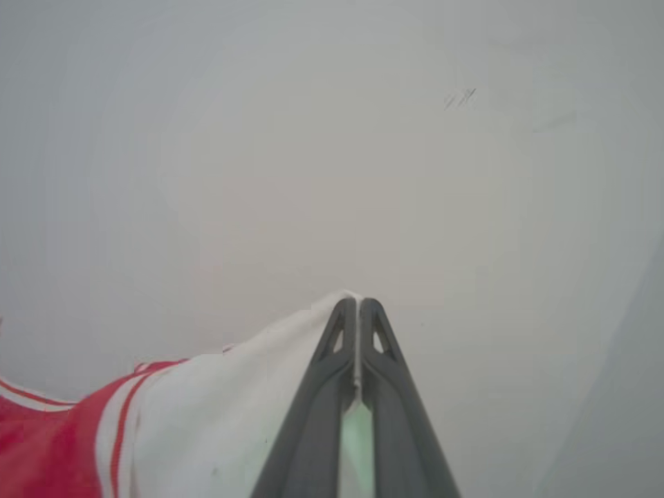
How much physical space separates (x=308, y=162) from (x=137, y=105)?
0.212m

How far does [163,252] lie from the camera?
43.2cm

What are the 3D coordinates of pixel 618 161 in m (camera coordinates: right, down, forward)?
(0.293, -0.090, 0.327)

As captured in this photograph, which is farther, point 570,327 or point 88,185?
point 88,185

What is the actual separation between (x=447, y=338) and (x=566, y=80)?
0.296 meters

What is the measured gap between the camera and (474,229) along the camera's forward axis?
0.364 metres

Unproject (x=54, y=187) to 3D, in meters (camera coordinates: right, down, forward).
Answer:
(-0.347, -0.078, 0.446)

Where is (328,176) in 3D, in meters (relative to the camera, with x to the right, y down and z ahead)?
(-0.003, -0.081, 0.384)

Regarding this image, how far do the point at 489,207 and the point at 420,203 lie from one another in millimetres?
73

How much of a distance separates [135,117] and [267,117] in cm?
16.0

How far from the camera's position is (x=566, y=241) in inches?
13.74

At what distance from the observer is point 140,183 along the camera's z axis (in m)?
0.426

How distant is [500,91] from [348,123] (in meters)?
0.159

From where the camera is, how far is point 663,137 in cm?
31.4

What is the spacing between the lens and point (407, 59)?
34.9cm

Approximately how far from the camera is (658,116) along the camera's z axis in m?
0.311

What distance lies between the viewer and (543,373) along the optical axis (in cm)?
37.4

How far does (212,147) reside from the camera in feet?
1.323

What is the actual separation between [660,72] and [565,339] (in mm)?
288

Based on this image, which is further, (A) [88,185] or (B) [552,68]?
(A) [88,185]

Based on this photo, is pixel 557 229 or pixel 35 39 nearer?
pixel 557 229
